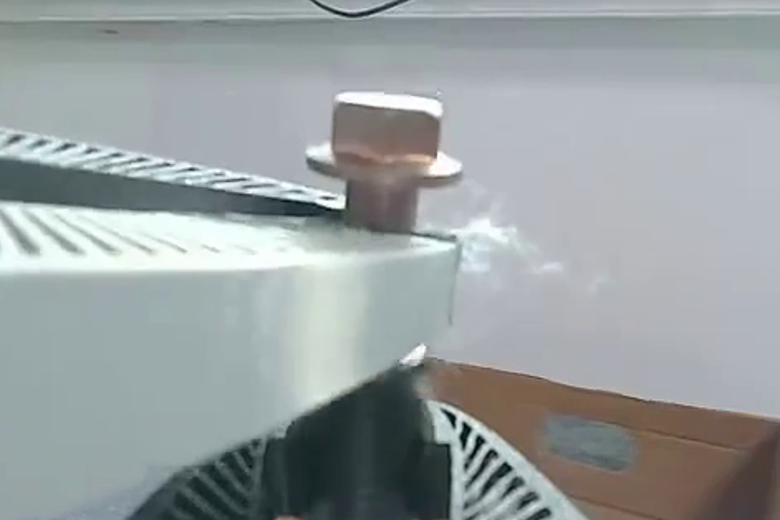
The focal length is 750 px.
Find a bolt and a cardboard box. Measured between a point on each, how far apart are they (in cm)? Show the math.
Bolt: at (383, 151), depth ≈ 9.4 cm
Cardboard box: at (704, 510), depth ≈ 36.7 cm
Gap in the image plane ≈ 18.5 cm
Depth gap = 36.7 - 9.4 = 27.3 cm
Straight-line distance = sqrt(gap in the image plane^2 + depth gap^2) = sqrt(18.5^2 + 27.3^2) = 33.0 cm
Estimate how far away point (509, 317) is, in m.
0.52
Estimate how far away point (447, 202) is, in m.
0.52
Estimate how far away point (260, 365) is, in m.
0.07
